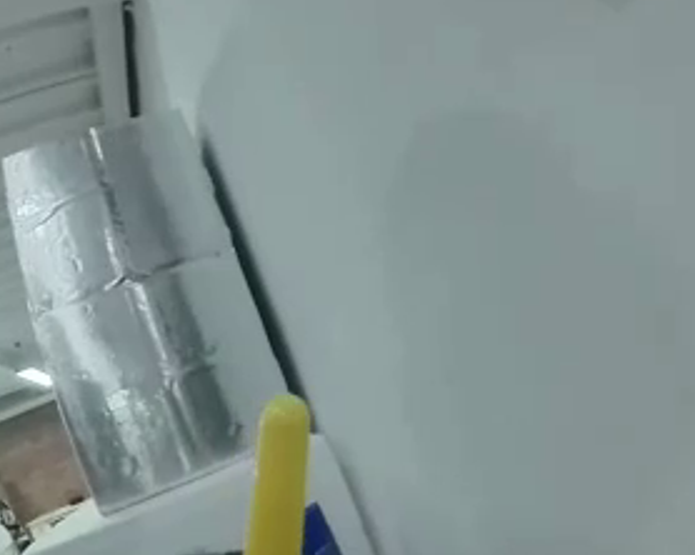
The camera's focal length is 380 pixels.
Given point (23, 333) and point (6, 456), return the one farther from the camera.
Point (6, 456)
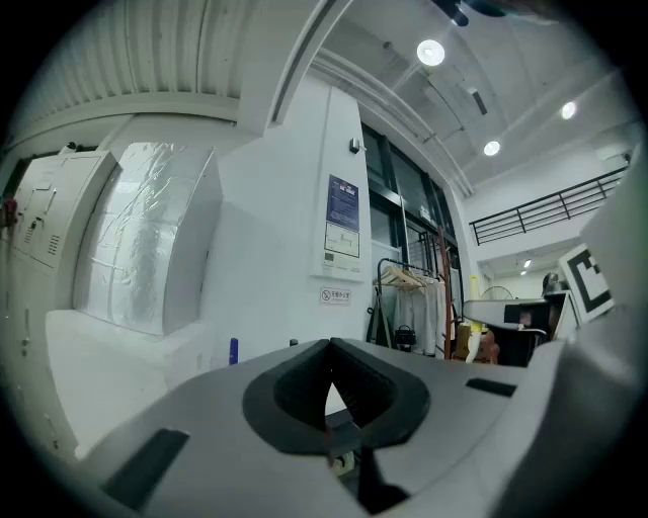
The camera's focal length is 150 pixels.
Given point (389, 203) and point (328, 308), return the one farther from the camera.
Point (389, 203)
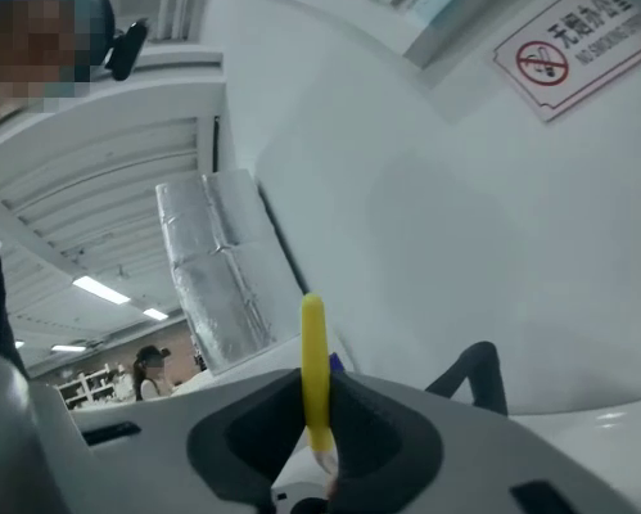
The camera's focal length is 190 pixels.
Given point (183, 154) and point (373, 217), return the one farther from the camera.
Point (183, 154)
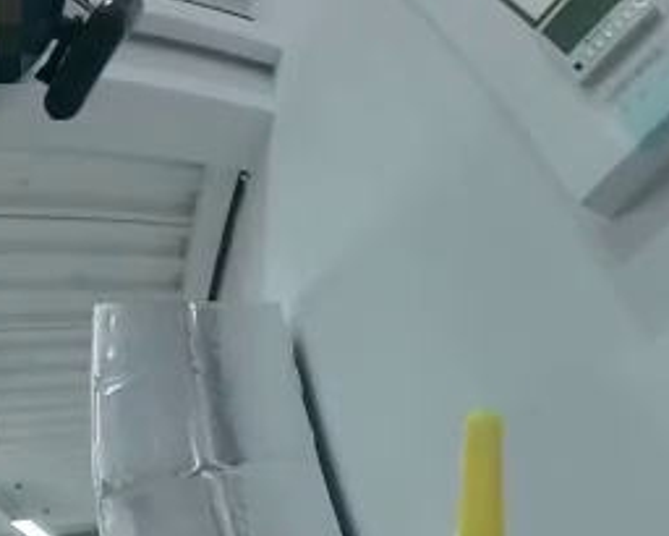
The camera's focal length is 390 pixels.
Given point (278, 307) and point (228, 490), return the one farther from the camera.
Point (278, 307)
